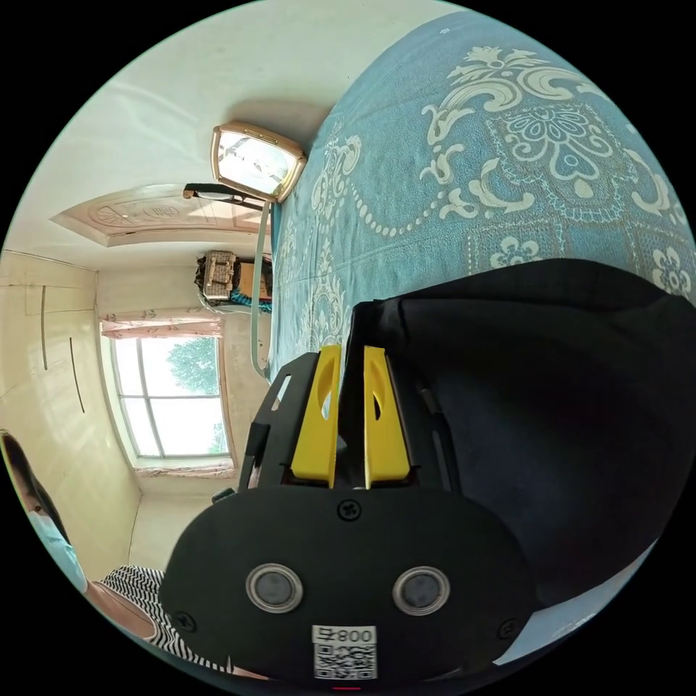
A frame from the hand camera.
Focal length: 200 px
> How far off is pixel (437, 181) from whoever took this picture?
1) 13 centimeters 2) 6 centimeters
1) 13 centimeters
> What's the distance between pixel (230, 216) and pixel (230, 336)?
1) 99 centimeters 2) 183 centimeters
2) 183 centimeters
> Out of pixel (422, 270) and pixel (230, 216), which one is the farther away?
1) pixel (230, 216) 2) pixel (422, 270)
1) pixel (230, 216)
> does pixel (230, 336) sit closer to the lens than pixel (306, 457) does
1) Yes 2) No
2) No
> Can you estimate how far pixel (437, 181) is from pixel (422, 270)?
1) 9 centimeters 2) 18 centimeters
1) 9 centimeters
